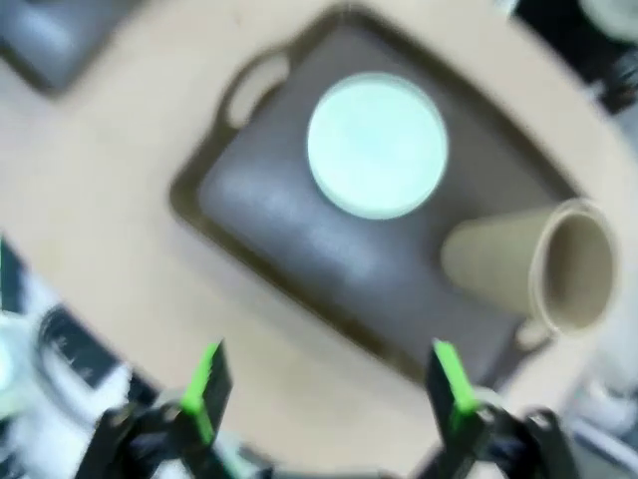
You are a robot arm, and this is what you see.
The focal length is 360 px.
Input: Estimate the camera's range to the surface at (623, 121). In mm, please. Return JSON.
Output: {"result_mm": 1301}
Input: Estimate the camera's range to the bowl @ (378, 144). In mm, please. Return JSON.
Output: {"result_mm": 298}
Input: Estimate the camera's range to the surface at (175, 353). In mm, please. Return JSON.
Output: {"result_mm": 325}
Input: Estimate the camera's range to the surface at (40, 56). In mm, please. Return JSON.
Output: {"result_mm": 288}
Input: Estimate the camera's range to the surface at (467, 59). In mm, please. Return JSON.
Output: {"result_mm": 340}
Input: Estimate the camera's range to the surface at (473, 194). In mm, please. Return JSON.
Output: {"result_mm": 341}
